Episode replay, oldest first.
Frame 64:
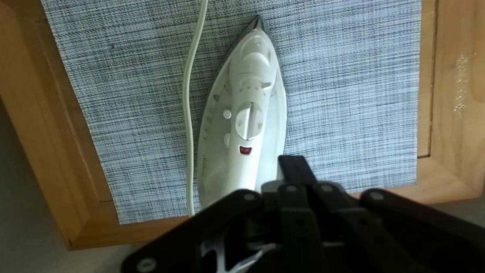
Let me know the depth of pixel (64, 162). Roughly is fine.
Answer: Roughly 44 cm.
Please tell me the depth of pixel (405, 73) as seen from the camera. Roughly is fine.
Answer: 40 cm from the camera.
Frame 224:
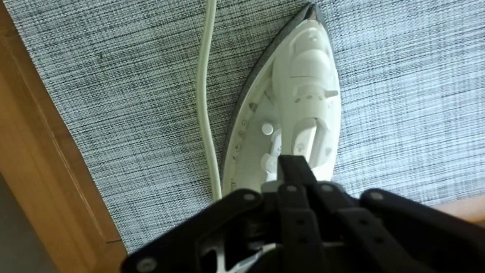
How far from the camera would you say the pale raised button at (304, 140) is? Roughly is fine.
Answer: I'd say 22 cm.
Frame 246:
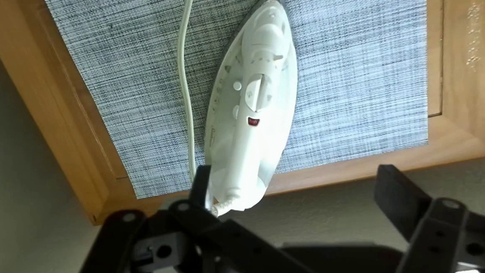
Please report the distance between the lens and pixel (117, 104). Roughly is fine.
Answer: 43 cm or so.
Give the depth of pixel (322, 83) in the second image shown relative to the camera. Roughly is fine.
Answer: It's 24 cm away.
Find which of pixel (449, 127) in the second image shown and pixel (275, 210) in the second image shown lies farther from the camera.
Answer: Pixel (449, 127) in the second image shown lies farther out.
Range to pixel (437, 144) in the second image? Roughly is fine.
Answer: Roughly 34 cm from the viewpoint.
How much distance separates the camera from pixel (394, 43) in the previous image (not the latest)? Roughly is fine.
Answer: Maybe 30 cm.
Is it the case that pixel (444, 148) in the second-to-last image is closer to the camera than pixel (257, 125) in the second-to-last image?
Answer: No.
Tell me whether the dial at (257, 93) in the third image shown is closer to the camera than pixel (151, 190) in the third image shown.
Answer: Yes.
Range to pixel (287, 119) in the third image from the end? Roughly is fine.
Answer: Roughly 42 cm.
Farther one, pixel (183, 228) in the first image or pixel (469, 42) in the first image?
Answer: Pixel (469, 42) in the first image is further away.
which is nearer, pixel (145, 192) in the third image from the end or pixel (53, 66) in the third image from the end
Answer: Pixel (53, 66) in the third image from the end, I think.
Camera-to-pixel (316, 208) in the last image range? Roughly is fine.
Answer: The depth is 55 cm.
